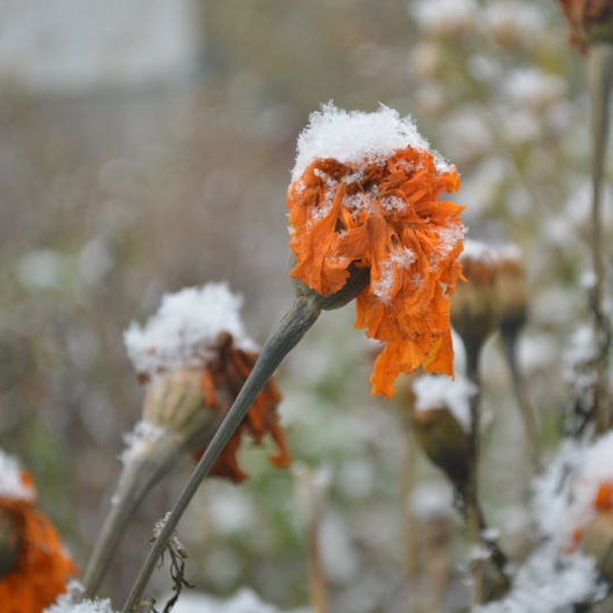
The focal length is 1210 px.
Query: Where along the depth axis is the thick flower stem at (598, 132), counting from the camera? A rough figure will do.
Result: 232mm.
